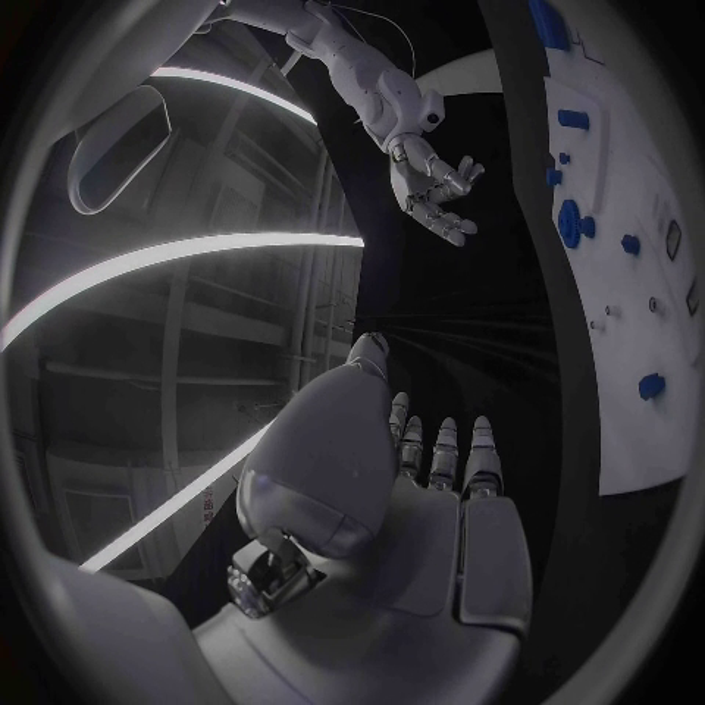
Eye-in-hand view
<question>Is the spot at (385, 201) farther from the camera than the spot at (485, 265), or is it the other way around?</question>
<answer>the spot at (385, 201)</answer>
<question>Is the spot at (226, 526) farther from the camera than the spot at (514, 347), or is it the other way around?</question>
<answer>the spot at (514, 347)</answer>
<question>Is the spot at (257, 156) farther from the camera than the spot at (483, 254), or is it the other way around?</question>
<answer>the spot at (257, 156)</answer>
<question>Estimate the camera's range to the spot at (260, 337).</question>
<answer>about 224.8 centimetres</answer>
